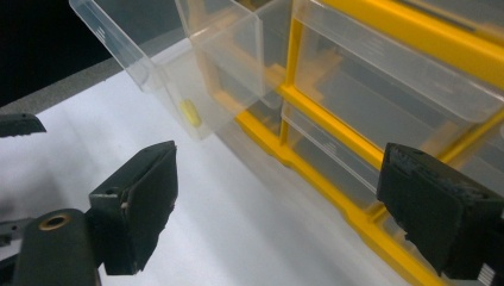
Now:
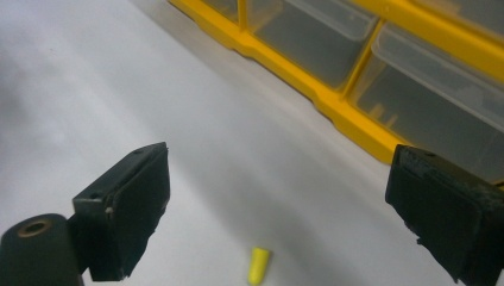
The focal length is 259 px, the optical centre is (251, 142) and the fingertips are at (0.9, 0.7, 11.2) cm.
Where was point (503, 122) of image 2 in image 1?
out of view
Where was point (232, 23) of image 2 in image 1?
[274, 135]
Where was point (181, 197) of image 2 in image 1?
out of view
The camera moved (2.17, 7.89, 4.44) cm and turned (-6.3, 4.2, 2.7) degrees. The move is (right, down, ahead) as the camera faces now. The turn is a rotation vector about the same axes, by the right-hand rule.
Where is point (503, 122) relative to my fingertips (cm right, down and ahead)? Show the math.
Same point in image 1: out of view, so can't triangulate
Depth ≈ 13.0 cm
Right of the camera = (x - centre x) · depth / focal length = (503 - 251) · 13.0 / 259 = 12.6 cm
Down from the camera = (y - centre y) · depth / focal length = (122 - 142) · 13.0 / 259 = -1.0 cm
From the fingertips = (right, down, depth) - fingertips = (12.6, -1.0, 13.0) - (0.9, 0.7, 11.2) = (11.7, -1.7, 1.8) cm
Between the fingers? no
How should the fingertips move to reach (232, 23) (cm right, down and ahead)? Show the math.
Same point in image 1: (274, 135)
Lens distortion: small
With the camera's turn undone = (274, 135) rotated by (6.3, -4.2, -2.7) degrees = (254, 106)
Disparity in y = 106 - 23 = 83 px
Pixels from centre = 106 - 142 = -36 px
Depth = (focal length · move down - pixels from centre · move ahead) / disparity = (259 · 7.89 - (-36) · 4.44) / 83 = (2043.51 - (-159.84)) / 83 = 2203.35 / 83 = 26.5 cm
Right of the camera = (x - centre x) · depth / focal length = (232 - 251) · 26.5 / 259 = -1.9 cm
Down from the camera = (y - centre y) · depth / focal length = (23 - 142) · 26.5 / 259 = -12.2 cm
From the fingertips = (right, down, depth) - fingertips = (-1.9, -12.2, 26.5) - (0.9, 0.7, 11.2) = (-2.8, -12.9, 15.3) cm
Between the fingers? no
